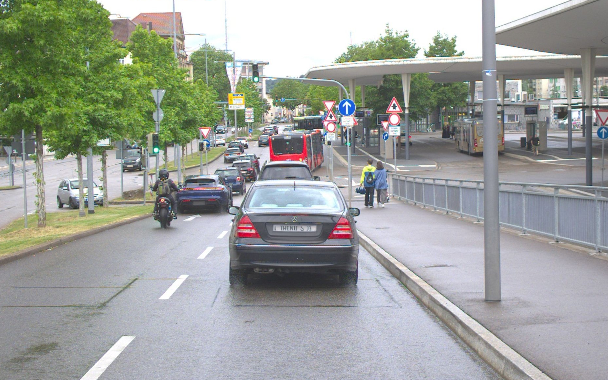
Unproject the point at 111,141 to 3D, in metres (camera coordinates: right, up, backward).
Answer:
(-7.09, 1.78, -41.29)

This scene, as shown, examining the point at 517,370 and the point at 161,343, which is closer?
the point at 517,370

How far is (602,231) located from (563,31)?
30.3 meters

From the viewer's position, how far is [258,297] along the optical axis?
13458mm

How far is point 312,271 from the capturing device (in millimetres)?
13696

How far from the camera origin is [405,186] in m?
45.3

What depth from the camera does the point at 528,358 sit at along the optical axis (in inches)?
325

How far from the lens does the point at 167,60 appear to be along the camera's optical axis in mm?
55194

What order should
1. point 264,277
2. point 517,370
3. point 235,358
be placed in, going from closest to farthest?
point 517,370 < point 235,358 < point 264,277

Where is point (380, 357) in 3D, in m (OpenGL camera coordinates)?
(0.63, -1.37, -9.30)

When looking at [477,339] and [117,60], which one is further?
[117,60]

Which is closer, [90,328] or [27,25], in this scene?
[90,328]

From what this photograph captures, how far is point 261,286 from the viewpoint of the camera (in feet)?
47.5

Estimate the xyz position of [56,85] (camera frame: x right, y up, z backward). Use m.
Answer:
(-5.87, 2.46, -26.70)

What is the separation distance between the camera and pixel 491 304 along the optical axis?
37.4ft

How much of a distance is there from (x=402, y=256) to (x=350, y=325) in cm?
685

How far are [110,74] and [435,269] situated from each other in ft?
76.7

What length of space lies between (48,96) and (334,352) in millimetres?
18841

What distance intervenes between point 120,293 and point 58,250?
23.4 ft

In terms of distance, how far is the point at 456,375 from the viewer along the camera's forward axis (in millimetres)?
8455

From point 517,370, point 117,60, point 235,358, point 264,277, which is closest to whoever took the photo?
point 517,370

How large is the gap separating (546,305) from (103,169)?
32.0 m

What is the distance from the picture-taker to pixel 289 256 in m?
13.6
